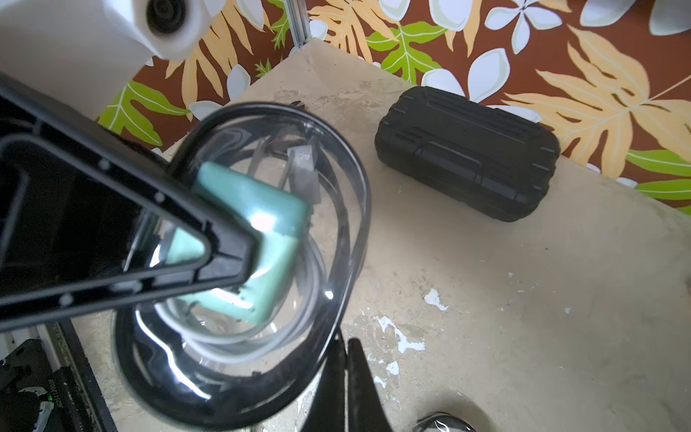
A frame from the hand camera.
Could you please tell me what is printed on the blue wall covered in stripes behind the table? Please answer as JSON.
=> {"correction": "The wall covering is not blue with stripes; it is reddish-brown.", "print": "leaves and flowers"}
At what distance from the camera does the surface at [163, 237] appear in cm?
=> 8.1 cm
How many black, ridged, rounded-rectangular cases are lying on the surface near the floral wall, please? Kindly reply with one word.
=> One
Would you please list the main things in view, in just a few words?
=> Gripper, clear case with cable, black case, worn surface, patterned backdrop.
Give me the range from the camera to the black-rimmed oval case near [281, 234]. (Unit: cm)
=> 8.4 cm
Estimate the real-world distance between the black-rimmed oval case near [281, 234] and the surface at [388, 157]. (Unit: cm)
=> 34.7 cm
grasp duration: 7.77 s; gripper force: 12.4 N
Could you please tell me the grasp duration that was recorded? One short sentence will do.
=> The grasp duration was 7.77 s.
